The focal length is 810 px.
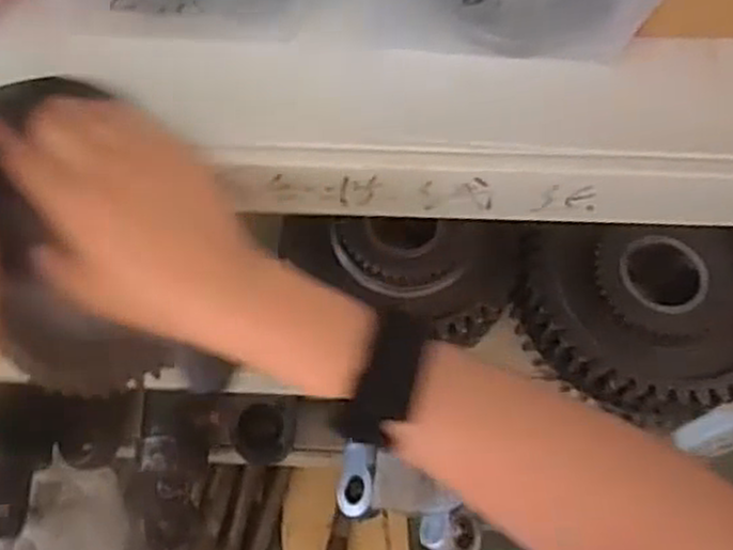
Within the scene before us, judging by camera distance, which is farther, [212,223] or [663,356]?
[663,356]

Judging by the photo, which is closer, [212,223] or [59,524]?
[212,223]

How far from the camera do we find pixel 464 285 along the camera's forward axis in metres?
0.698

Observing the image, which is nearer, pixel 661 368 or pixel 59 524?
pixel 661 368

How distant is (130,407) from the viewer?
1007 mm

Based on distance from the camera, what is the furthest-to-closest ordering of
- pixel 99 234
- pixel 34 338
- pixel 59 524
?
pixel 59 524
pixel 34 338
pixel 99 234

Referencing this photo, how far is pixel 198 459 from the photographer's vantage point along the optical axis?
3.431 feet

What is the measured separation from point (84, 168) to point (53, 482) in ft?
3.343

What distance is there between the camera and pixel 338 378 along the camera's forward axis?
0.347 meters

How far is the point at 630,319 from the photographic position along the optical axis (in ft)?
2.306

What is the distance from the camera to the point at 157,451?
1.031 meters

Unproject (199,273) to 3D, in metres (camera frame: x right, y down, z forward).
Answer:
(-0.074, -0.001, 0.349)

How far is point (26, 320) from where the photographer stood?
26.42 inches

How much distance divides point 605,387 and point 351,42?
391 mm

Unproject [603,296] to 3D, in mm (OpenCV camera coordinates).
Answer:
(187, 15, 698)

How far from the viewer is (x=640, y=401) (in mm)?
679

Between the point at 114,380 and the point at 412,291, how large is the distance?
0.266 m

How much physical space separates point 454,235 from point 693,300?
0.193 m

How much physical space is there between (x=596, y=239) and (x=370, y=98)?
0.314 metres

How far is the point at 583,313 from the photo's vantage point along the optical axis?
2.288 ft

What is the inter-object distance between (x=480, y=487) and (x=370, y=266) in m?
0.353

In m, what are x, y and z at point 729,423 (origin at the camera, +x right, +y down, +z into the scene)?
(0.341, 0.140, 0.854)

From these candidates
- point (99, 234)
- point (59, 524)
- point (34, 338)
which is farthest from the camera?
point (59, 524)
